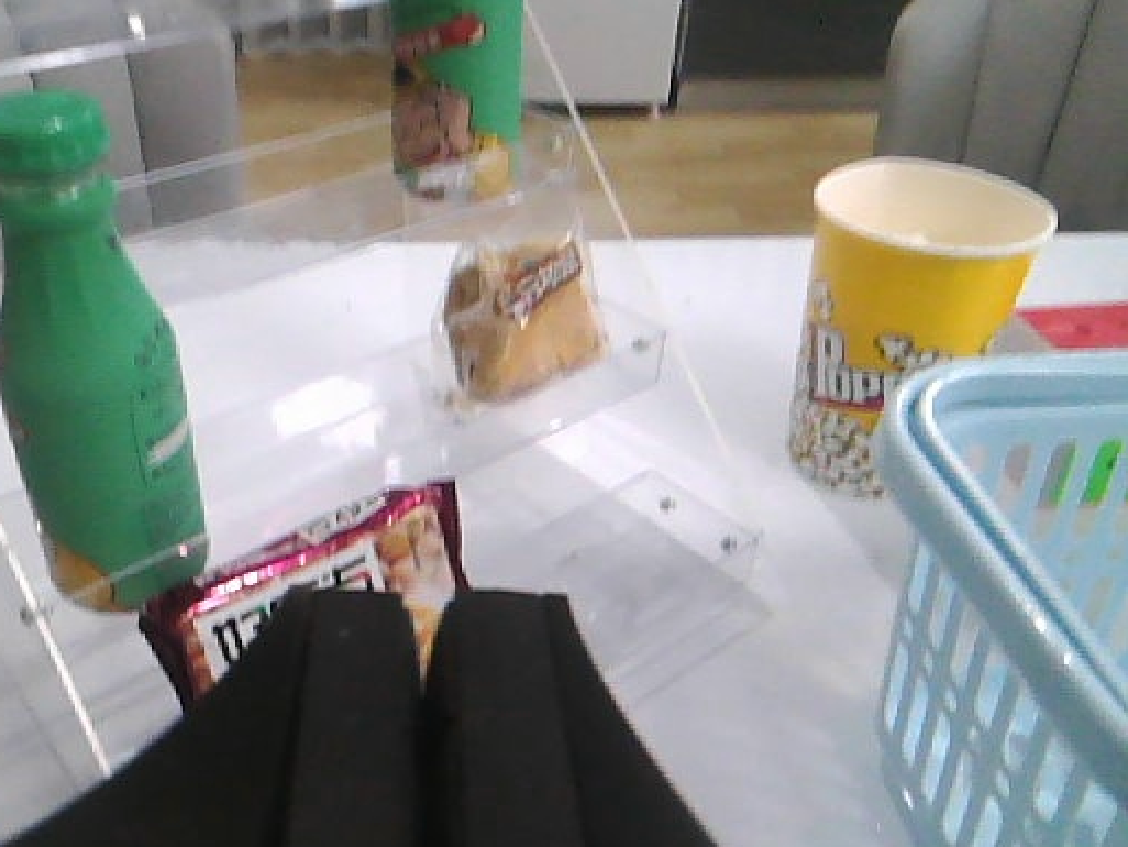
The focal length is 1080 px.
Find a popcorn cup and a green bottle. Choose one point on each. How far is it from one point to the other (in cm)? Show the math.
Popcorn cup: pixel (913, 251), depth ≈ 53.9 cm
Green bottle: pixel (86, 372), depth ≈ 37.2 cm
Difference across the image ≈ 36.5 cm
Depth difference = 53.9 − 37.2 = 16.7 cm
Distance = √(difference across the image² + depth difference²) = √(36.5² + 16.7²) = 40.1 cm
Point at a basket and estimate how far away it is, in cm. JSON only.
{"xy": [1001, 449], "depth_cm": 43.7}
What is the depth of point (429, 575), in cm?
46.1
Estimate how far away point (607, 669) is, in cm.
54.4
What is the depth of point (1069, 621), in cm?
31.3
